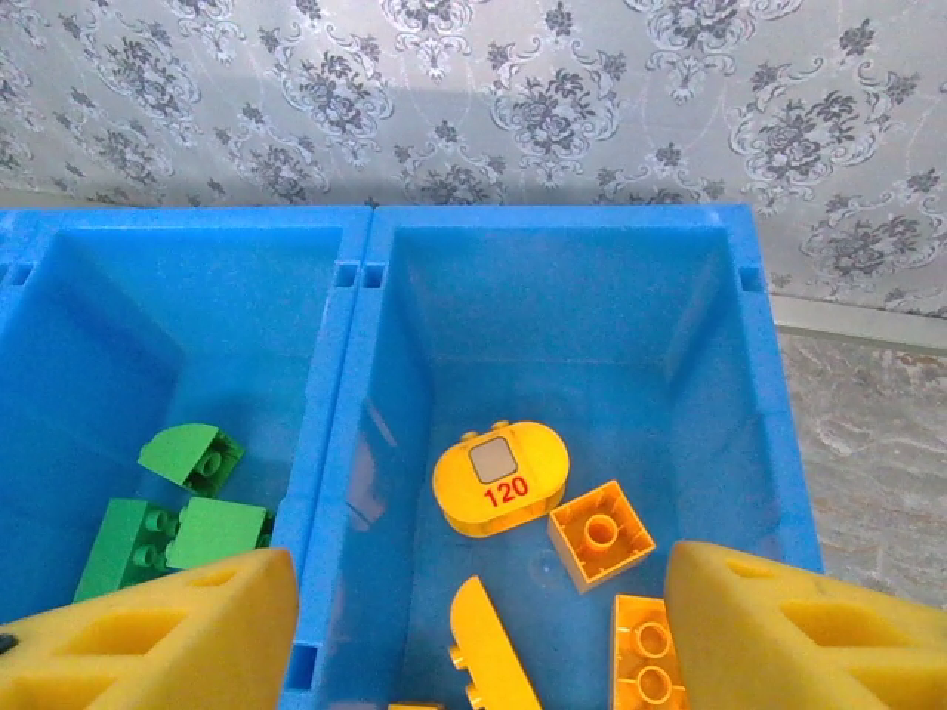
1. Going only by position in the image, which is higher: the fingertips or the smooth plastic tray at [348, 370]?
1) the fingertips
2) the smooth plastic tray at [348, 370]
2
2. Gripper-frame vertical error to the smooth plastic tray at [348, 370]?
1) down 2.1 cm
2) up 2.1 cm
1
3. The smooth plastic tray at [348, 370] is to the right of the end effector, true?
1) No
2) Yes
1
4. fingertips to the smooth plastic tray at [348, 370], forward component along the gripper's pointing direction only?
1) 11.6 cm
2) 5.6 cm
1
